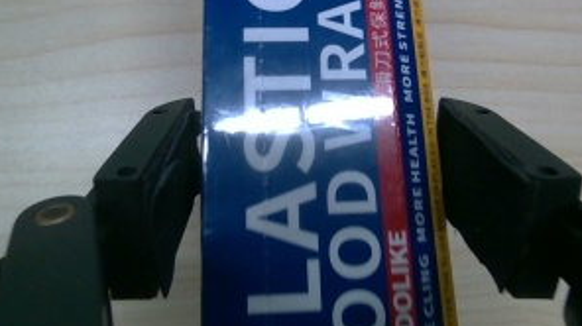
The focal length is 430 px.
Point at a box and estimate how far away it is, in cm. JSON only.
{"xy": [327, 260], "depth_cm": 7.4}
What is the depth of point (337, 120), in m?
0.08
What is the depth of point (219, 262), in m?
0.07
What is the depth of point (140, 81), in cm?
13.6
